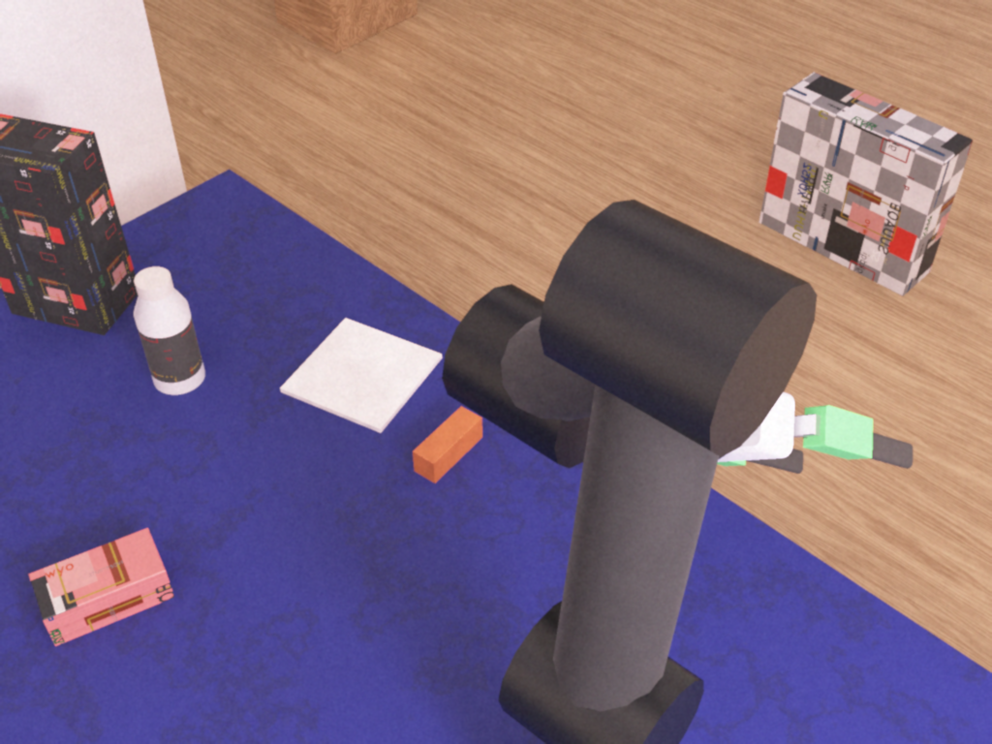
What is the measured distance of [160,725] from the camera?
2.738 ft

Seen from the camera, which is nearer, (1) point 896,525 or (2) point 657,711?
(2) point 657,711

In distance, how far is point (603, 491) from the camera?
50.9 cm

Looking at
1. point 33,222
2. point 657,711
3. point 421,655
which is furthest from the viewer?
point 33,222

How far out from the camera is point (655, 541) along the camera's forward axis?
515 millimetres

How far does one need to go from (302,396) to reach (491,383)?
447 millimetres

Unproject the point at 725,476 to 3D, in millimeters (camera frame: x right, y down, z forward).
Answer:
(374, 170, 1936)

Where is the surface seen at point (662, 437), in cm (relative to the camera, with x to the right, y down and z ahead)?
(6.6, 2.6, 47.5)

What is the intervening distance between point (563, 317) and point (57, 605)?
564 mm

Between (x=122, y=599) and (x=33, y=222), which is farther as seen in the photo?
(x=33, y=222)

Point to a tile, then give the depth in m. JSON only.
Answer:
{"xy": [361, 374], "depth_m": 1.075}

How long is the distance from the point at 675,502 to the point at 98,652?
1.801ft

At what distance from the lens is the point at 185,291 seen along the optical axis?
116.6cm

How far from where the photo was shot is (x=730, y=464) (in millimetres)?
843

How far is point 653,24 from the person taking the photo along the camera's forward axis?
2.991 meters

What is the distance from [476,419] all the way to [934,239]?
149.1 centimetres

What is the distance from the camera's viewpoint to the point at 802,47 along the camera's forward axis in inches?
114.38

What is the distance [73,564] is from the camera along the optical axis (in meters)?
0.890
